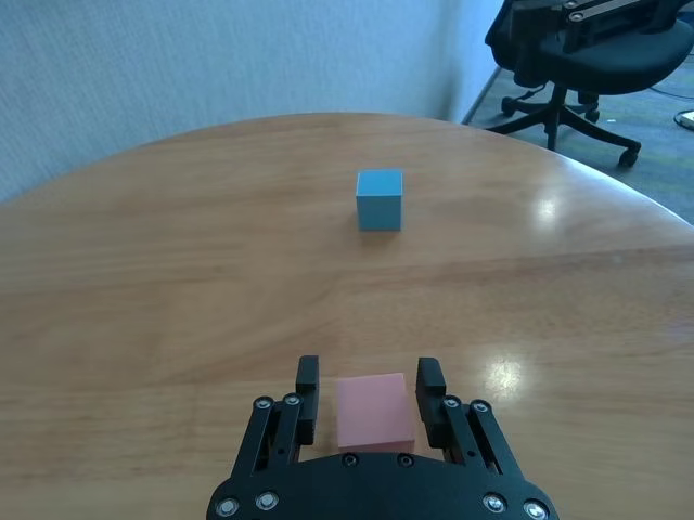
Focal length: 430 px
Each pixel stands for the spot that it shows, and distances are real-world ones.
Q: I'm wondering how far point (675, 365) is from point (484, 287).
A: 9.8 centimeters
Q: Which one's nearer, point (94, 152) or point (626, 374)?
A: point (626, 374)
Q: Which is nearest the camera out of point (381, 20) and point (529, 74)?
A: point (381, 20)
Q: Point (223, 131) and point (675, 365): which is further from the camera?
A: point (223, 131)
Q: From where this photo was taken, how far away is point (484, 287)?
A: 25.3 centimeters
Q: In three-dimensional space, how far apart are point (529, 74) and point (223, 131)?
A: 127.6 centimeters
